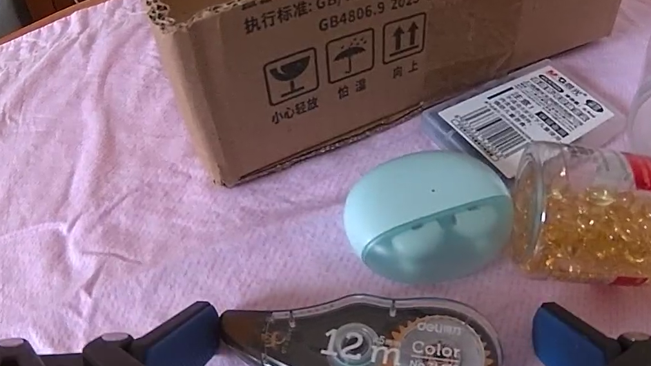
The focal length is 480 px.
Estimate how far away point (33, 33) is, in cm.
28.5
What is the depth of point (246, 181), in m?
0.190
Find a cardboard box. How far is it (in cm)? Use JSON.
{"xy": [382, 44], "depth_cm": 17.8}
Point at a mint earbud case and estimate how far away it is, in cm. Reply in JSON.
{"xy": [427, 218], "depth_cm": 15.4}
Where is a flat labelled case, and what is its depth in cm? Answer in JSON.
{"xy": [531, 111], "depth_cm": 20.7}
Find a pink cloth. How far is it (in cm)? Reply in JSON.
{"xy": [60, 178], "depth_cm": 19.1}
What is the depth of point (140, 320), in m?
0.148
